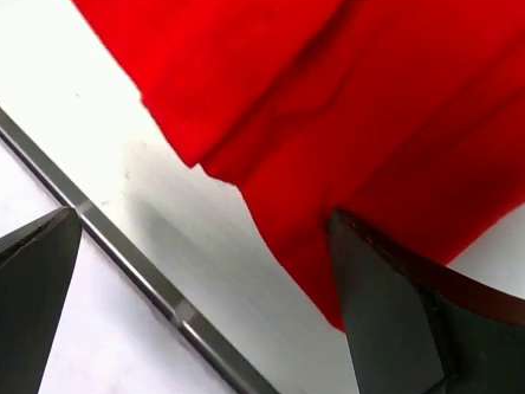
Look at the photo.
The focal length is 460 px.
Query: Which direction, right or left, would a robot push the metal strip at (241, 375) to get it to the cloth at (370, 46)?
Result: right
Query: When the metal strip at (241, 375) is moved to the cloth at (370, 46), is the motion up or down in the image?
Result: up
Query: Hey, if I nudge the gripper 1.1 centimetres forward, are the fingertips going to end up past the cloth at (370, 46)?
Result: no
